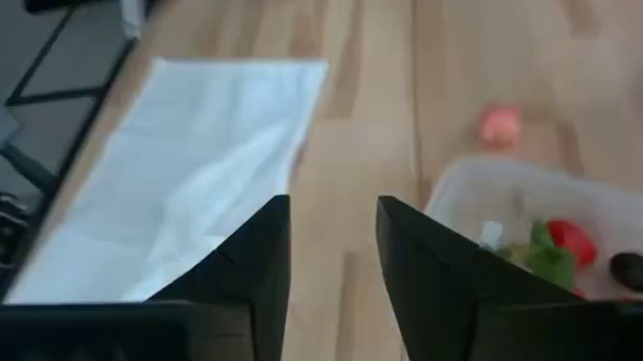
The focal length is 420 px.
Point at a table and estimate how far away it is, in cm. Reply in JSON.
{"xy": [332, 253], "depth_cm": 32.5}
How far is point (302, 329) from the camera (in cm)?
29.9
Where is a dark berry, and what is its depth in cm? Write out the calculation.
Location: (632, 270)
Endpoints: (626, 287), (642, 255)
Size in the image = sqrt((642 - 626)^2 + (287 - 255)^2) = 36 px
True size: about 2.1 cm
Depth = focal length * true size / size in the image = 420 * 2.1 / 36 = 24.5 cm
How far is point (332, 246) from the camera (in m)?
0.330
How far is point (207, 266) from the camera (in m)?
0.067
